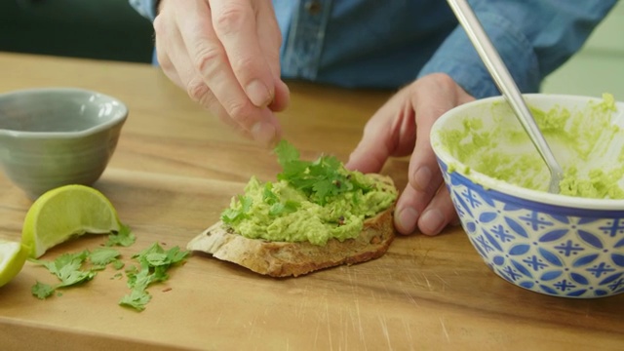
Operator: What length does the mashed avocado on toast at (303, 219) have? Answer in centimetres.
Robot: 13.1 centimetres.
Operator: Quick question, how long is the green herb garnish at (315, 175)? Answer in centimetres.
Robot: 6.0 centimetres.
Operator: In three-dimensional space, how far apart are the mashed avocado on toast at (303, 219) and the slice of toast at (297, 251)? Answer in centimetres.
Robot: 2.0 centimetres.
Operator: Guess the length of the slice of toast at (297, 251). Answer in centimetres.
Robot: 12.4 centimetres.
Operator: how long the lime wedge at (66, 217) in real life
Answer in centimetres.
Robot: 5.9 centimetres.
